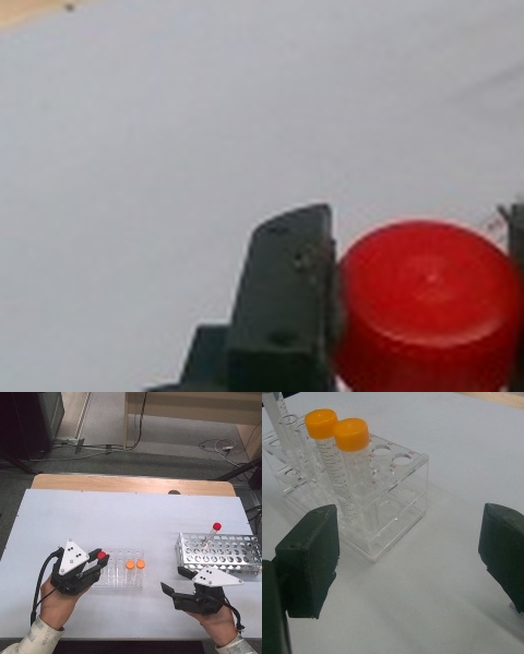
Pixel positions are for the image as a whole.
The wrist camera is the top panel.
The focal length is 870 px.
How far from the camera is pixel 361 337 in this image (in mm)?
94

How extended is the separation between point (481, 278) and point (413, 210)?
24.0 centimetres

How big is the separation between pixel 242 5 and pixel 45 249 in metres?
0.185

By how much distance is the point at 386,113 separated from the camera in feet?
1.251

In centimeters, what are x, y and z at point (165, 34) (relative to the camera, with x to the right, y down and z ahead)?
(-4.5, -7.8, 43.4)

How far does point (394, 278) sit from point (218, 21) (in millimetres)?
358

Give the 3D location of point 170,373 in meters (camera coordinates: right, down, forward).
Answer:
(-0.029, 0.058, 0.281)

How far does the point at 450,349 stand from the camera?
9.1 cm

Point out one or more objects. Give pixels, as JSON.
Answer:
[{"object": "clear plastic tube", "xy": [429, 318]}]

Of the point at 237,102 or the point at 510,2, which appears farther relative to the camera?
the point at 510,2

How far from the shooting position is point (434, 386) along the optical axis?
0.300 feet

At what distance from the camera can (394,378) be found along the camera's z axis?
92 millimetres

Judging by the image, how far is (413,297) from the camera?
9.6cm

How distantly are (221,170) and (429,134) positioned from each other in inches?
3.55

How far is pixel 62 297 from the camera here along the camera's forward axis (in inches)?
12.12

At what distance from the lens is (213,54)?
1.377ft

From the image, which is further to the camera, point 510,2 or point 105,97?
point 510,2
